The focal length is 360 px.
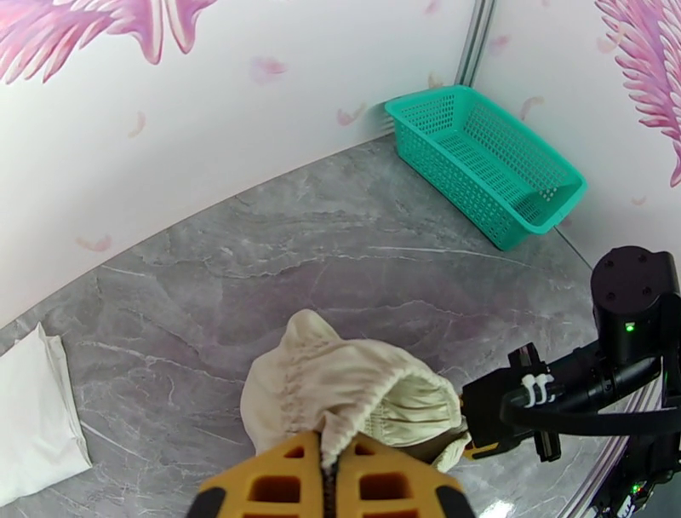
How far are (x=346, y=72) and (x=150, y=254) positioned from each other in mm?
426

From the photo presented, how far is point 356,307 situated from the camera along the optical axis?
18.72 inches

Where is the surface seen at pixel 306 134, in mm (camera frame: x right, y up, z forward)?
(-41, 224, 579)

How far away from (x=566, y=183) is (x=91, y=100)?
0.787 m

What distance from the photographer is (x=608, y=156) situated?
1.577 ft

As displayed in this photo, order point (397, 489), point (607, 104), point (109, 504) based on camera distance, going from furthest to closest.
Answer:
point (607, 104)
point (109, 504)
point (397, 489)

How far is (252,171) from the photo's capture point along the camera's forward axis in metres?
0.571

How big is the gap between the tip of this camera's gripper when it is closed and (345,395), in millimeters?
14

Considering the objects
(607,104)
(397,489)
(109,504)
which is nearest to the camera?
(397,489)

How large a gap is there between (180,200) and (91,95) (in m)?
0.238

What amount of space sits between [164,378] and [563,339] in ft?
1.894

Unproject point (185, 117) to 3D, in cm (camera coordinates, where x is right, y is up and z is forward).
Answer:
(-19.5, 20.1, 42.3)

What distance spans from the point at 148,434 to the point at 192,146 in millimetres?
391

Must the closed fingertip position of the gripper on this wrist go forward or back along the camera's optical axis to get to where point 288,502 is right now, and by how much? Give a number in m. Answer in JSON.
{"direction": "back", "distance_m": 0.020}

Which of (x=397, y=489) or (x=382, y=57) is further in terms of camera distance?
(x=382, y=57)

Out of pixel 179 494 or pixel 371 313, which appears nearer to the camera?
pixel 179 494

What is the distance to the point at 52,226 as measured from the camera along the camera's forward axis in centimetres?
38.6

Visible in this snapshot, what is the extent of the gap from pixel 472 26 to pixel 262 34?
1.532ft

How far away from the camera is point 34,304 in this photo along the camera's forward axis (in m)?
0.431

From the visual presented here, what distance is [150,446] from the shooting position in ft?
1.141

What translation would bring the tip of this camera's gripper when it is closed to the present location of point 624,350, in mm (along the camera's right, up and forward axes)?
(190, -6, 74)

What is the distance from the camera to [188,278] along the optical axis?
1.585 ft

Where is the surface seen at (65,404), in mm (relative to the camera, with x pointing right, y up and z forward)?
(-356, -184, 345)

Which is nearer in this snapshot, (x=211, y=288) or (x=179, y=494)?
(x=179, y=494)

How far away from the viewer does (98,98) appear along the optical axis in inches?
12.51

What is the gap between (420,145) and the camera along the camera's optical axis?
1.848 ft

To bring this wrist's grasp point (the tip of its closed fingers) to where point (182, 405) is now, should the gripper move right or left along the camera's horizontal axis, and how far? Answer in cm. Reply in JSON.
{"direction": "left", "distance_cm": 18.2}
